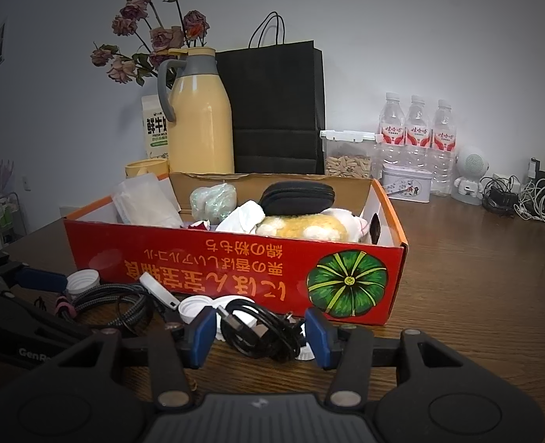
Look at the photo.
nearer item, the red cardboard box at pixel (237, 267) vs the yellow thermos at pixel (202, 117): the red cardboard box
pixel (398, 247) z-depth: 18.9 cm
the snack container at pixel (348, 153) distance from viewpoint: 58.0 cm
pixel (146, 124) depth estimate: 64.5 cm
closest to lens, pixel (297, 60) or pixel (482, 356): pixel (482, 356)
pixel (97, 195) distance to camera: 103.8 cm
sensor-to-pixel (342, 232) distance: 27.0 cm
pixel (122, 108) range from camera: 87.2 cm
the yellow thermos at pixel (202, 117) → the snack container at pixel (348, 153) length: 30.1 cm
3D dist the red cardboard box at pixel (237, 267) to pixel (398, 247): 12.0 cm
